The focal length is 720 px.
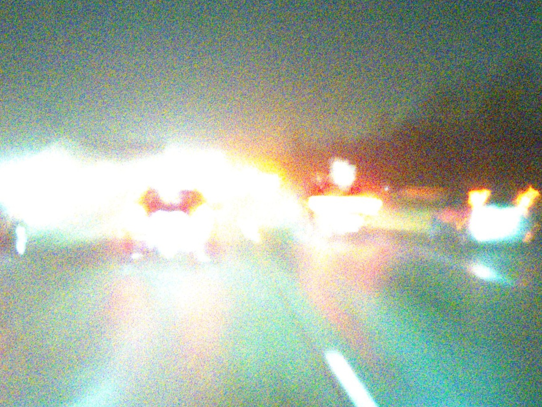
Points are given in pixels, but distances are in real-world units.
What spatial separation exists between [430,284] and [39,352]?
620 centimetres

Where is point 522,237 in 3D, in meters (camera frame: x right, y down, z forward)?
(5.66, 0.73, 16.34)

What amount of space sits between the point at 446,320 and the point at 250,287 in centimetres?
281

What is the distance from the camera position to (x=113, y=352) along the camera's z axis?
614cm

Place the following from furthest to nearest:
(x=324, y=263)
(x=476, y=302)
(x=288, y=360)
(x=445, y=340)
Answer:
(x=324, y=263)
(x=476, y=302)
(x=445, y=340)
(x=288, y=360)

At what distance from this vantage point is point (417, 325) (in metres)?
7.80

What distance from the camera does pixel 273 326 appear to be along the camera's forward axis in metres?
7.37

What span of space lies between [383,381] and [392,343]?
129cm

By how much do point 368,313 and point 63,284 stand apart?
177 inches

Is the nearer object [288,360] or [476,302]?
[288,360]

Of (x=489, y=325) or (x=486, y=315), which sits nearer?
(x=489, y=325)

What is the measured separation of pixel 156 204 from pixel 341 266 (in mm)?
3315

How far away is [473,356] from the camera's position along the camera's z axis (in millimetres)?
6382

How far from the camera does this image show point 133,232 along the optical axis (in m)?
11.3

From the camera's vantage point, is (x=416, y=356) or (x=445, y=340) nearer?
(x=416, y=356)

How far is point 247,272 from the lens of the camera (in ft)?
37.0

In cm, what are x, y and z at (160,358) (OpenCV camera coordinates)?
(-93, 123, 598)

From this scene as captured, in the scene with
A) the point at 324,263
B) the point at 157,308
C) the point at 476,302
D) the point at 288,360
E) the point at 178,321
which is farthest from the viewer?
the point at 324,263

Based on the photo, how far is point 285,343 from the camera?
6677 mm

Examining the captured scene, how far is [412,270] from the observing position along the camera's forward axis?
477 inches

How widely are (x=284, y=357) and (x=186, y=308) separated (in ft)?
7.31

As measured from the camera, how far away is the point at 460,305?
8.93m

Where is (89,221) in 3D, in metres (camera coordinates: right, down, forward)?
(-2.84, 0.27, 11.18)
